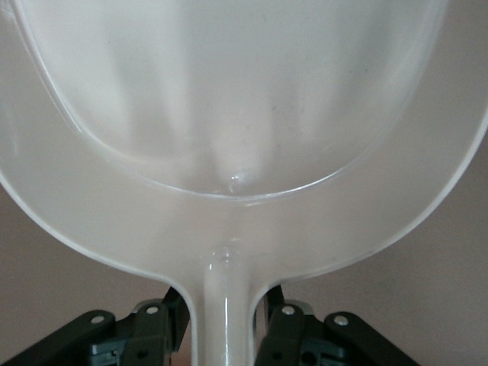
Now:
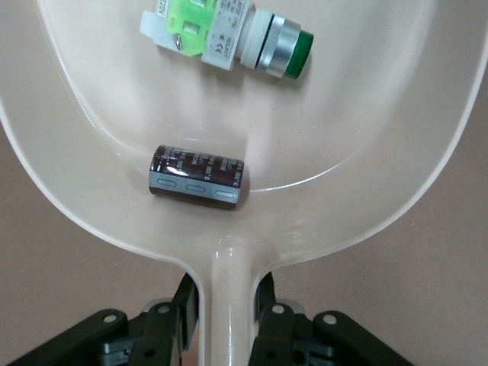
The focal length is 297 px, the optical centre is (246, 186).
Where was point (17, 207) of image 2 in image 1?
[0, 213]
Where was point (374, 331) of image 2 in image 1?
[389, 330]
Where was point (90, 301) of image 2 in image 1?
[85, 308]
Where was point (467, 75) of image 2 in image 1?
out of view
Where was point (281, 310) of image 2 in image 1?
on the gripper
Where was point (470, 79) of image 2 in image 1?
out of view
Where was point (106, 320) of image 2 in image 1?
on the gripper
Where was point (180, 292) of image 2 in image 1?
on the gripper
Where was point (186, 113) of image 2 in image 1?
[172, 102]
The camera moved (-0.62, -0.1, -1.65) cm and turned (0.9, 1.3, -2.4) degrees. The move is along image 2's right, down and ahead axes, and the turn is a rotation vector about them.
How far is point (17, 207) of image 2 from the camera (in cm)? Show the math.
Match in image 1: (0, 213)
Lens distortion: small
With the camera's turn undone = (0, 213) rotated by (-0.9, -1.3, 2.4) degrees = (-13, 208)
Shift in x = -13 - 17 = -30 px
Pixels from centre = -13 - 246 = -259 px
Depth = (focal length * move right - pixels from centre * move ahead) / shift = (297 * (-0.62) - (-259) * (-1.65)) / (-30) = (-184.14 - 427.35) / (-30) = -611.49 / (-30) = 20.4 cm
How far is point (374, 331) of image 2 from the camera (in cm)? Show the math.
Match in image 1: (389, 330)
Lens distortion: small
With the camera's turn undone = (389, 330) rotated by (-0.9, -1.3, 2.4) degrees = (376, 340)
Shift in y = 340 - 331 = 9 px, too small to triangulate
Depth: about 23.8 cm
